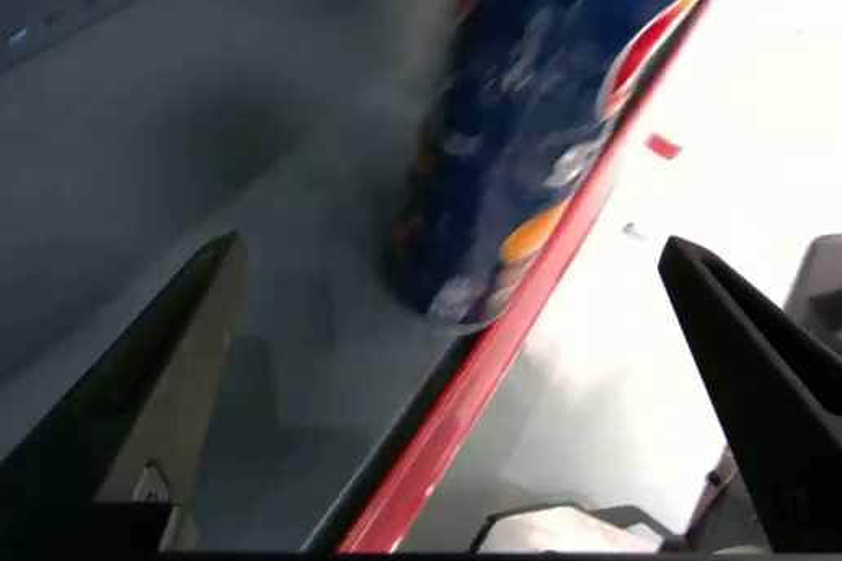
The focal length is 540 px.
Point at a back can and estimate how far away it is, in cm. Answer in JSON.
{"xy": [560, 33], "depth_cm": 12.7}
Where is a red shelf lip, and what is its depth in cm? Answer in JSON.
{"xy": [376, 534], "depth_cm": 21.6}
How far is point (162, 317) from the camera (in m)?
0.094
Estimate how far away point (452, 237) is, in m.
0.201
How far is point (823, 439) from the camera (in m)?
0.076
